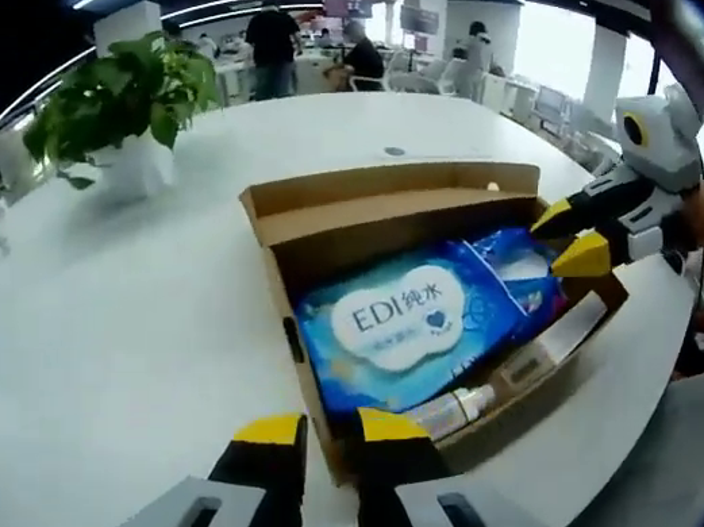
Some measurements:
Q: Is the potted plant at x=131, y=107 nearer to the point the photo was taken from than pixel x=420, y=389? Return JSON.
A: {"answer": false}
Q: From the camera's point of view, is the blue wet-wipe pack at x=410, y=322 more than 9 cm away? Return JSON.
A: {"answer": true}
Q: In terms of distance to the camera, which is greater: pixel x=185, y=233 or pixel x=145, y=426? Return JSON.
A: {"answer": "pixel x=185, y=233"}
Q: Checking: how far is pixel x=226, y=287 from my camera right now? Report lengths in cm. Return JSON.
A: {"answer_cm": 27.3}
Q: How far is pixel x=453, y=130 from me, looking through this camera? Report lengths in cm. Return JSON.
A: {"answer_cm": 66.5}
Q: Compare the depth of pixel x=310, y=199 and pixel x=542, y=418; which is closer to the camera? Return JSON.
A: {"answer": "pixel x=542, y=418"}
